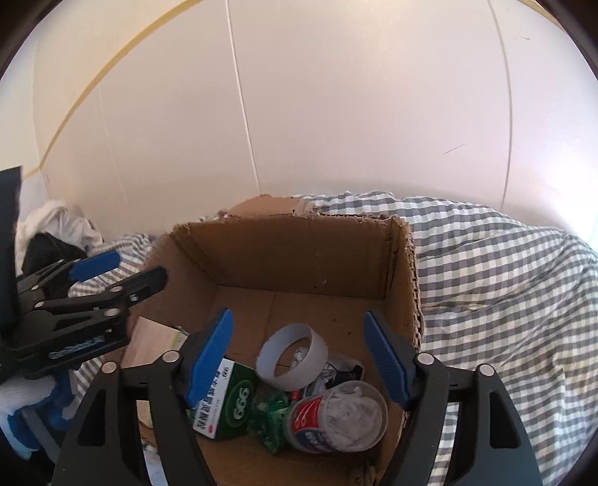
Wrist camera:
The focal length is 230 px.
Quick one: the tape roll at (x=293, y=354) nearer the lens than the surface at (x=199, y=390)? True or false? false
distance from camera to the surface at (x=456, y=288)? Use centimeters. approx. 21.5 cm
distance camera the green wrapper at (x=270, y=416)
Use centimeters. approx. 19.2 cm
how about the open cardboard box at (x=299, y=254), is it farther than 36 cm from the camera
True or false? false
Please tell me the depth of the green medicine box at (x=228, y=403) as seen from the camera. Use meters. approx. 0.185 m
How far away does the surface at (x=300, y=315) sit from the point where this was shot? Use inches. approx. 11.8 in
